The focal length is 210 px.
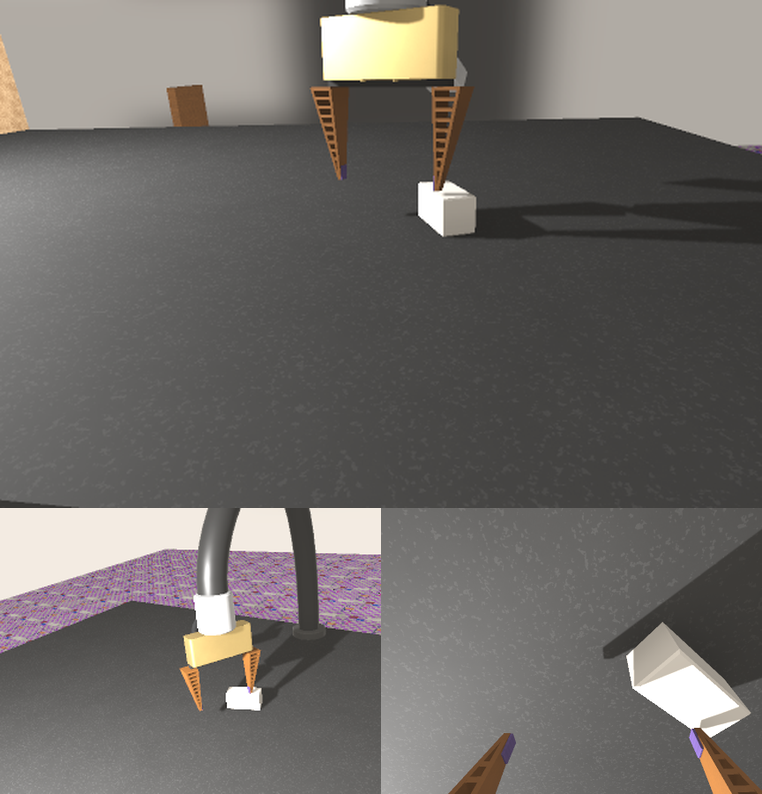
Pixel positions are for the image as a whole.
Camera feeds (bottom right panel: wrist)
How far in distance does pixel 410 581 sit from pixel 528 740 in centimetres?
14.0

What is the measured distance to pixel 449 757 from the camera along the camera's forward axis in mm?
218

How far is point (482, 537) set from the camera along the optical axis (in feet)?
0.383

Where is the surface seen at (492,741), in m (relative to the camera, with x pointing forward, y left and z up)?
(0.200, 0.066, -0.081)

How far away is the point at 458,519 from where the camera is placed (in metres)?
0.114

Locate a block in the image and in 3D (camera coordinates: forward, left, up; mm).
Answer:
(682, 683), at (102, -59, -17)

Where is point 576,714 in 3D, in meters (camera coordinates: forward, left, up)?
(0.172, -0.007, -0.053)

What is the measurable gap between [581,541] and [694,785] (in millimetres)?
264

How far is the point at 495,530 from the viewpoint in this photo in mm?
114

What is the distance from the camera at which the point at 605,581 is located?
0.118m

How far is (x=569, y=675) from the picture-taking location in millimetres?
153

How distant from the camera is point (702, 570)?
4.19 inches

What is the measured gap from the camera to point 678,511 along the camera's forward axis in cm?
9.6
